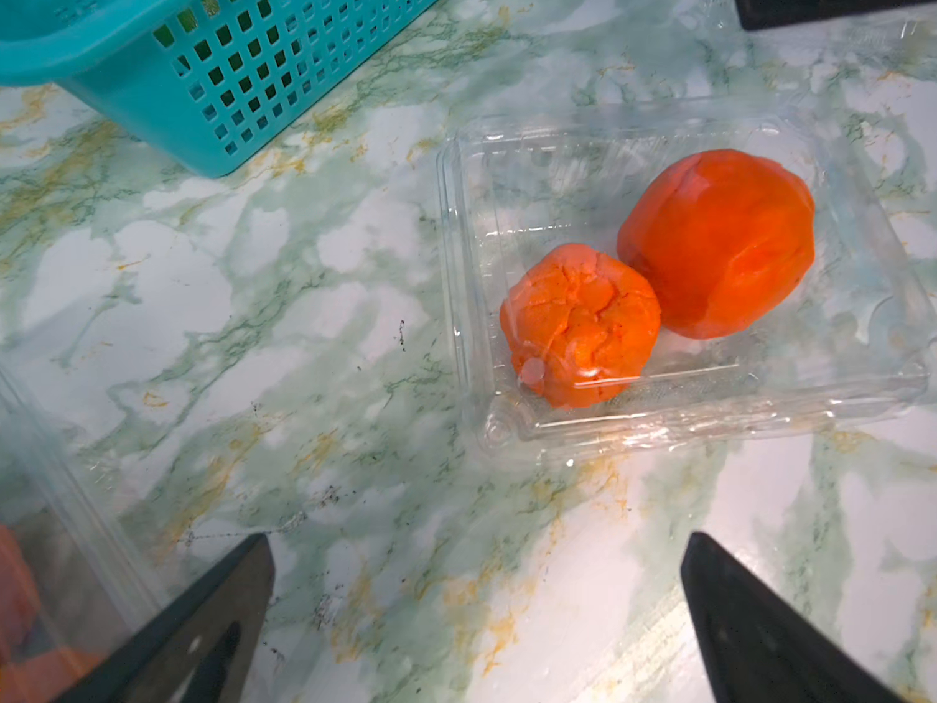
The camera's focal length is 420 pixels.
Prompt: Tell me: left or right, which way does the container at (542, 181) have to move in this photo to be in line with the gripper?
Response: left

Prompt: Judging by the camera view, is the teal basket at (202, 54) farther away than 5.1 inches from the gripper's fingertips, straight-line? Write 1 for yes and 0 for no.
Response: 1

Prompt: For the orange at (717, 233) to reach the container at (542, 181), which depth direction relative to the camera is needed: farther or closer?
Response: farther

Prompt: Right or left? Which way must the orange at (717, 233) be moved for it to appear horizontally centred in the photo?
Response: left

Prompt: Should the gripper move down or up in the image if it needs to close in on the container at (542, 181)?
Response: up

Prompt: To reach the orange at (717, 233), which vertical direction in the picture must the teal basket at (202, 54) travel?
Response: down

